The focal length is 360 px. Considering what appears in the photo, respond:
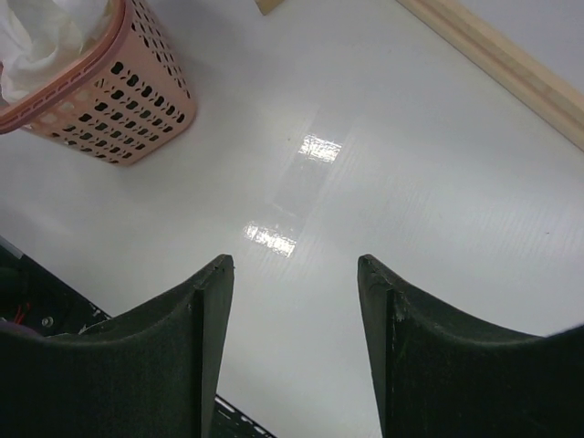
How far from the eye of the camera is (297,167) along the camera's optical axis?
429mm

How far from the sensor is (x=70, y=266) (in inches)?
19.43

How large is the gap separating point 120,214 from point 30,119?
169 millimetres

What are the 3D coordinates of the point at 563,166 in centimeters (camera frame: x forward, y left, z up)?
(34.7, -26.0, 5.6)

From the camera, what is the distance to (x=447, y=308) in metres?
0.090

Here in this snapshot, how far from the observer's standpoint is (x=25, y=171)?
22.26 inches

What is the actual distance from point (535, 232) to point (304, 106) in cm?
28.9

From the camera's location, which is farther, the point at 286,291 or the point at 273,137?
the point at 273,137

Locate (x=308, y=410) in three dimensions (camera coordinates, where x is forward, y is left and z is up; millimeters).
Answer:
(360, -11, -188)

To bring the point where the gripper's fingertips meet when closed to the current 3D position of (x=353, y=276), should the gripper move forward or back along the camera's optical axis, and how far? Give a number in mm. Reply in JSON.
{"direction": "forward", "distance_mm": 230}

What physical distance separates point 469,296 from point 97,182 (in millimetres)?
506

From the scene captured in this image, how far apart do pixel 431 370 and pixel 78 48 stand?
39.8 cm

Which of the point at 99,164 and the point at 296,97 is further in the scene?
the point at 99,164

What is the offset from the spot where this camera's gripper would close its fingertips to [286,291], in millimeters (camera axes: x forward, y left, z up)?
(247, 12, -59)

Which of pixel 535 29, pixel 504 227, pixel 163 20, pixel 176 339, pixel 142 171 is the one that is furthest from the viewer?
pixel 163 20

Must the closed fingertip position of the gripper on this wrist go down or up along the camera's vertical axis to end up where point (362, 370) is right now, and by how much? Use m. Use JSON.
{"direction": "down", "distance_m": 0.130}

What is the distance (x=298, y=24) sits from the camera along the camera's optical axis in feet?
1.578

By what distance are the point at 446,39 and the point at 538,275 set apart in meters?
0.278

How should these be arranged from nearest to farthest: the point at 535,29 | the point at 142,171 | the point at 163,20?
the point at 535,29 → the point at 142,171 → the point at 163,20

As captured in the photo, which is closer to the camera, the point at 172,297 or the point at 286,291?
the point at 172,297

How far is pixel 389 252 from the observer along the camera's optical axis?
14.73 inches

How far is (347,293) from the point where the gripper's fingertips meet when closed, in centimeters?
24.0

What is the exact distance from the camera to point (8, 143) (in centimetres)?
59.4

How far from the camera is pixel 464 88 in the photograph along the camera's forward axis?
0.394m

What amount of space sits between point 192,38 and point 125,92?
0.668 ft

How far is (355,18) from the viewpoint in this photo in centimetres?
45.7

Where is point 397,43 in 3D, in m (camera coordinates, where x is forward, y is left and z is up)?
(0.431, -0.120, 0.219)
